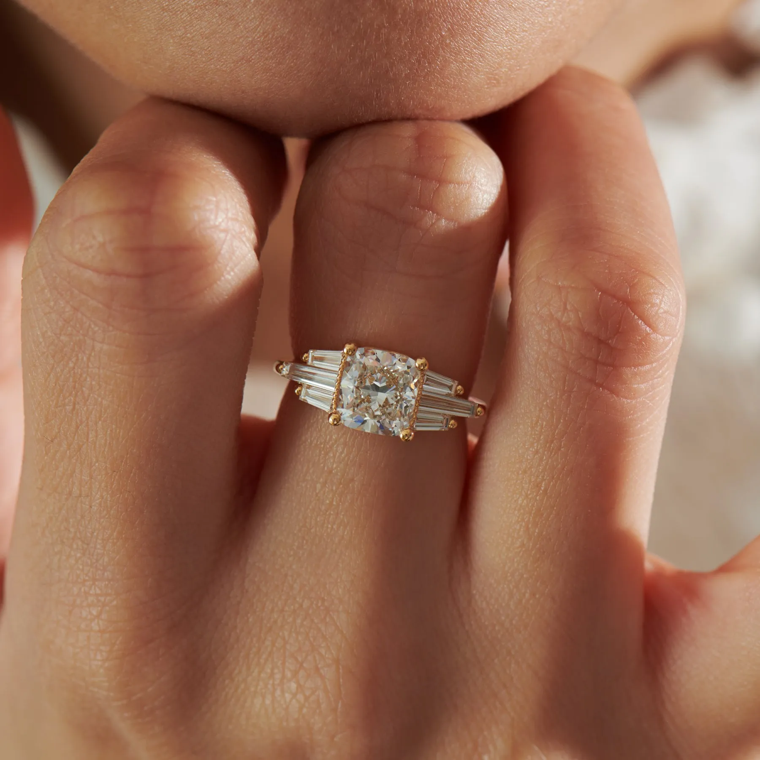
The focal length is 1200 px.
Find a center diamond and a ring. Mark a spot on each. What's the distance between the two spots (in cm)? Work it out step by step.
Center diamond: at (378, 391), depth ~ 10.5 cm
Ring: at (379, 391), depth ~ 10.5 cm
Gap in the image plane ~ 0.0 cm
Depth gap = 10.5 - 10.5 = 0.0 cm
Distance = sqrt(gap in the image plane**2 + depth gap**2) = sqrt(0.0**2 + 0.0**2) = 0.0 cm
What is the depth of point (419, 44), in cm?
9.5
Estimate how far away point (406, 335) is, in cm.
10.6
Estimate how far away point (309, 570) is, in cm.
11.1
